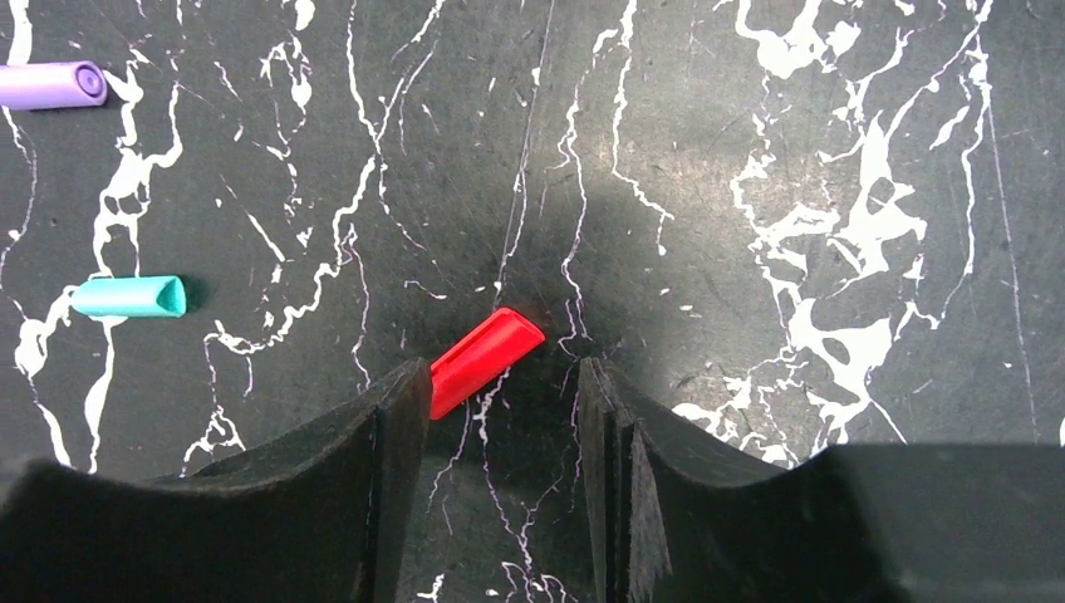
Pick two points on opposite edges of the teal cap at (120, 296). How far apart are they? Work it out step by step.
True size ≈ 3.4 cm
Edges: (72, 296), (186, 296)
Size in pixels = 186 − 72 = 114 px
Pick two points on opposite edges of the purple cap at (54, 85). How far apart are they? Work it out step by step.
True size ≈ 1.3 cm
Edges: (53, 63), (55, 108)
Size in pixels = √((55 − 53)² + (108 − 63)²) = 45 px
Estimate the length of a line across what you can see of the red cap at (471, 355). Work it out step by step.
True size ≈ 1.5 cm
Edges: (460, 340), (491, 381)
Size in pixels = √((491 − 460)² + (381 − 340)²) = 51 px
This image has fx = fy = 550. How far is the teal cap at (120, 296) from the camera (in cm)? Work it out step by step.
Depth = focal length × true size ÷ size in pixels = 550 × 3.4 ÷ 114 = 16.4 cm
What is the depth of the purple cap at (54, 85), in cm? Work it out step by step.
Depth = focal length × true size ÷ size in pixels = 550 × 1.3 ÷ 45 = 15.9 cm
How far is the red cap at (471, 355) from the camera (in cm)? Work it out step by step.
Depth = focal length × true size ÷ size in pixels = 550 × 1.5 ÷ 51 = 16.2 cm
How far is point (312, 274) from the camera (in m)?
0.17
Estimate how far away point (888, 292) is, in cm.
14.6
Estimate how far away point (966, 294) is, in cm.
14.3
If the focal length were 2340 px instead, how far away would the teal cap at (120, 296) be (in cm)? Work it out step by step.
Depth = focal length × true size ÷ size in pixels = 2340 × 3.4 ÷ 114 = 69.8 cm
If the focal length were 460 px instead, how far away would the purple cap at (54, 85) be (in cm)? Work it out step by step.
Depth = focal length × true size ÷ size in pixels = 460 × 1.3 ÷ 45 = 13.3 cm
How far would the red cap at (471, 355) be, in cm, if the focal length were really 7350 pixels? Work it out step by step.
Depth = focal length × true size ÷ size in pixels = 7350 × 1.5 ÷ 51 = 216.2 cm
